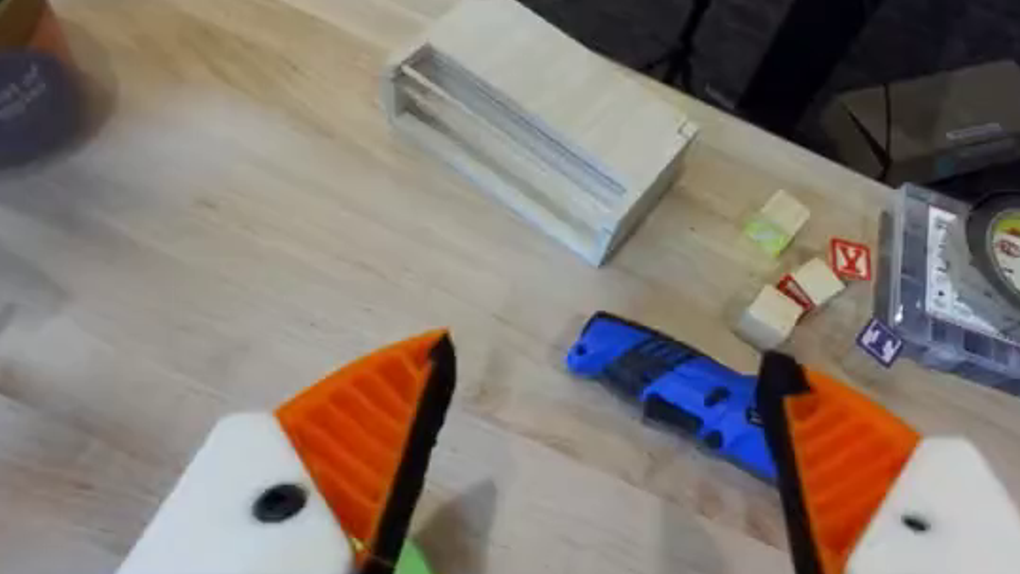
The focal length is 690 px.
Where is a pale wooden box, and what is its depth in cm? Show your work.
Location: (534, 116)
Edges: (483, 190), (581, 46)
Size in the image = sqrt((581 - 483)**2 + (190 - 46)**2) = 174 px
Physical size ~ 12.1 cm
Distance = focal length * physical size / size in the image = 690 * 12.1 / 174 = 48.0 cm
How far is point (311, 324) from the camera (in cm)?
41.0
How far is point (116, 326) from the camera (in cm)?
38.6
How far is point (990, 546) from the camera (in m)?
0.122
